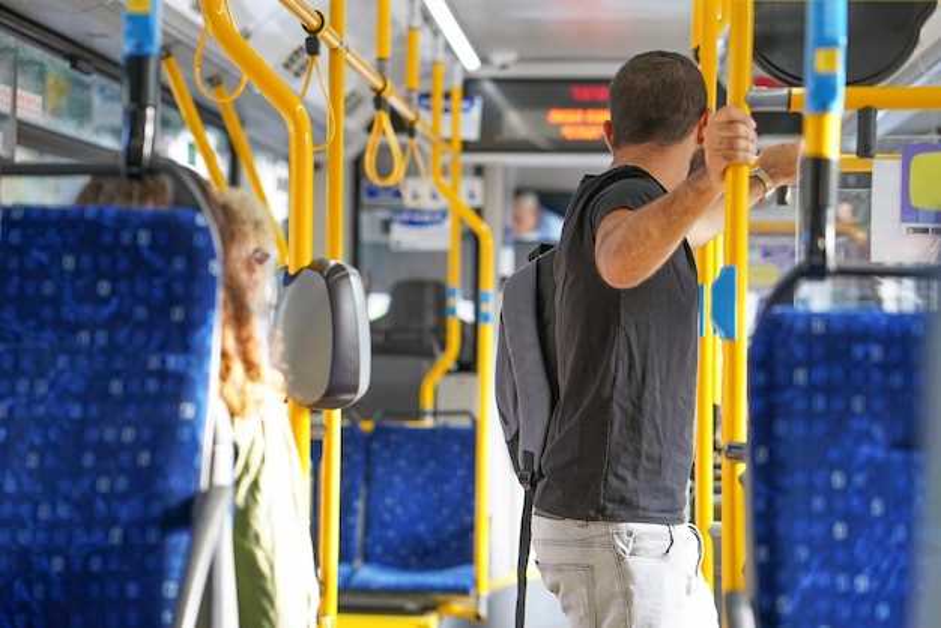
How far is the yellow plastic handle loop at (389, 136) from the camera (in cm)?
777.7
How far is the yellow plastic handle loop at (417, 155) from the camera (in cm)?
965.2
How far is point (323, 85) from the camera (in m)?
5.894
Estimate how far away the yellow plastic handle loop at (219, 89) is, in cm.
533.5
